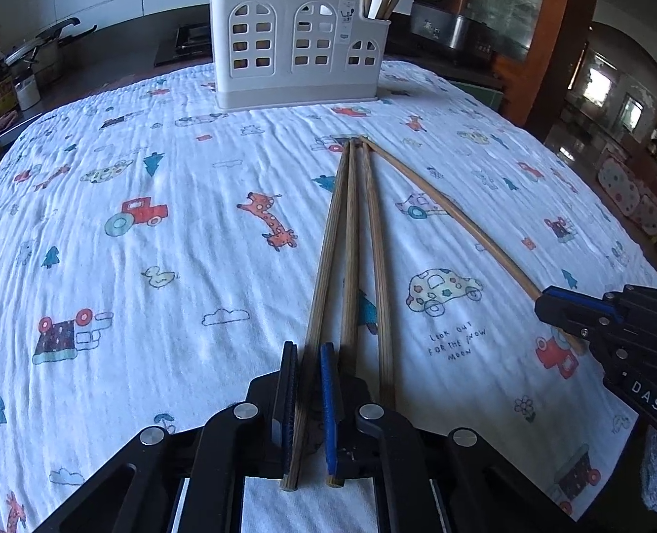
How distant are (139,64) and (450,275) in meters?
0.794

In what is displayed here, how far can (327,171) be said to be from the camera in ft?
0.696

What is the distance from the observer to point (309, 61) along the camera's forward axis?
26.2 centimetres

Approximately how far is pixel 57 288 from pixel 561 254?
358 mm

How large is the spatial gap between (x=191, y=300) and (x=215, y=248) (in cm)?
3.4

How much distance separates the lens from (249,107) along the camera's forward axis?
0.278m

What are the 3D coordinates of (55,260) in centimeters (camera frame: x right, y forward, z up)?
(-17.3, 13.6, 0.5)

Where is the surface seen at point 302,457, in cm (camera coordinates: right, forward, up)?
(-0.9, 9.9, -7.3)

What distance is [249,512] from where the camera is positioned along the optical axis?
0.082 meters

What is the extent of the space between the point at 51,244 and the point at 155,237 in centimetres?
8.8

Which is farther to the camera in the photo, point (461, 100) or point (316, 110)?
point (461, 100)

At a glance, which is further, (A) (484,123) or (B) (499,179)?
(A) (484,123)

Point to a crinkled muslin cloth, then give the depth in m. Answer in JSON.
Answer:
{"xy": [188, 272], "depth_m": 0.145}

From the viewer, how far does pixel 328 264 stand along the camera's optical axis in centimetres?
15.5

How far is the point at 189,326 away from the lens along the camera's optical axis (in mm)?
127

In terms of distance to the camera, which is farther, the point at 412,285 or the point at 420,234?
the point at 420,234

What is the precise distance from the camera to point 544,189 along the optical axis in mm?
260

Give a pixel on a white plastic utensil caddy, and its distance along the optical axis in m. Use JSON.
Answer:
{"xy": [299, 46], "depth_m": 0.244}

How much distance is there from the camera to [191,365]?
0.116m
